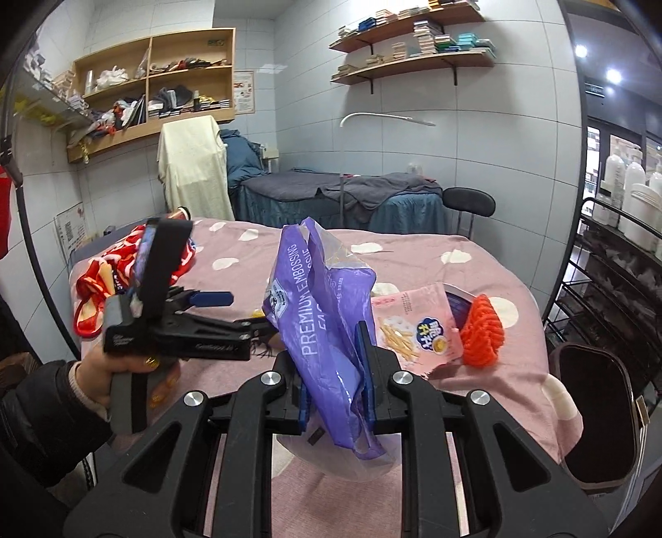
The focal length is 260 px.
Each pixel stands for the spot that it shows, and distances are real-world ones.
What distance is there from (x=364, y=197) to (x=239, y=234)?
1.773ft

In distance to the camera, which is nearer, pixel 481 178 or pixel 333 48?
pixel 481 178

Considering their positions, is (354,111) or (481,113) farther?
(354,111)

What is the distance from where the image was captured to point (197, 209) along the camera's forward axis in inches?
57.87

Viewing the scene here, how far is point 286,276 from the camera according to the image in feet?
0.38

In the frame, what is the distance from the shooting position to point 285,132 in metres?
2.65

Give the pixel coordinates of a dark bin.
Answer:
(596,397)

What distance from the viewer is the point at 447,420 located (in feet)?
0.21

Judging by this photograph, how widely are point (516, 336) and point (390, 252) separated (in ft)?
1.01

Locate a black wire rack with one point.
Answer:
[621,257]

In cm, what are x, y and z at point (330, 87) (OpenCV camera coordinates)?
(-4.3, -158.0, 183.4)

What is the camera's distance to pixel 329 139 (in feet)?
6.86

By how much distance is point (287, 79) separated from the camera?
228.5 centimetres

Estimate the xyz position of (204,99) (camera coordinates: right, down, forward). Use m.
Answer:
(-1.034, -1.321, 1.491)

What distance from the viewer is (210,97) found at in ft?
5.16

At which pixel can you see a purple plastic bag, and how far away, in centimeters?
(319, 298), 10.7 centimeters

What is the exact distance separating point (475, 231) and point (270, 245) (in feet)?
3.90

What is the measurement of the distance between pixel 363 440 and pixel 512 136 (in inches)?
56.44

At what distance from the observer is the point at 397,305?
251 millimetres

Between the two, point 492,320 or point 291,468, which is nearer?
point 291,468
